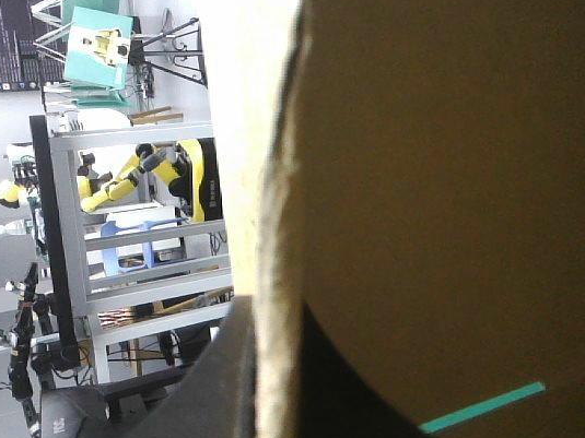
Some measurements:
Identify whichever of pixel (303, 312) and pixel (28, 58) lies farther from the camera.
pixel (28, 58)
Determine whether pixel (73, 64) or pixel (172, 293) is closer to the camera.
pixel (172, 293)
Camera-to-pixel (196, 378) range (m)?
0.08 m
